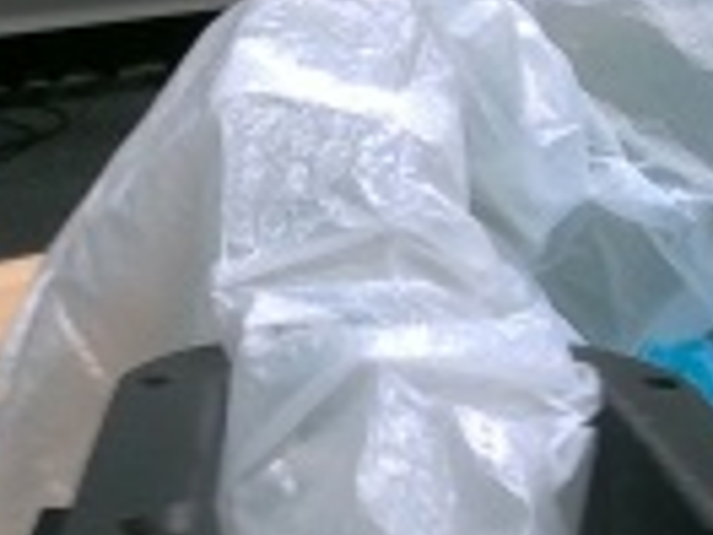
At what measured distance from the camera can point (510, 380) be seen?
9.6cm

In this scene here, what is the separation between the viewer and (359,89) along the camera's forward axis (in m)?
0.140

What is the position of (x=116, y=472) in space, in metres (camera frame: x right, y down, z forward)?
(-0.016, 0.014, 0.078)

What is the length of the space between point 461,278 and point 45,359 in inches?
2.32

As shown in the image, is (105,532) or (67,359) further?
(67,359)

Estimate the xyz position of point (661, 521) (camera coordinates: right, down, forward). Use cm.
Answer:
(2.1, 1.7, 8.0)

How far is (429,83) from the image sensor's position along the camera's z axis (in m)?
0.157

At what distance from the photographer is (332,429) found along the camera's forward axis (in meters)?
0.092

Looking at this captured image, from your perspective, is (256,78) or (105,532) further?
(256,78)

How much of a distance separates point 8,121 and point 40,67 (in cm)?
17.5

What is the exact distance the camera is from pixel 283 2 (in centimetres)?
16.2

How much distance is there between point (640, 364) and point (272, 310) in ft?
0.102

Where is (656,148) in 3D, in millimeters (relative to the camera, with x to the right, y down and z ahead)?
(53, -21, 213)

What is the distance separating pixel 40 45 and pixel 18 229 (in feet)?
2.048

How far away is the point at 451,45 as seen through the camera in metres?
0.179

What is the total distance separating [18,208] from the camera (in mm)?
2067

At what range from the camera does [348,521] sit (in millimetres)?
87

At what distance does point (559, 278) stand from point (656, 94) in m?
0.037

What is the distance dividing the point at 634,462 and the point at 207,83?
7.4cm

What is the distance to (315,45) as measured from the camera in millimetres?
150
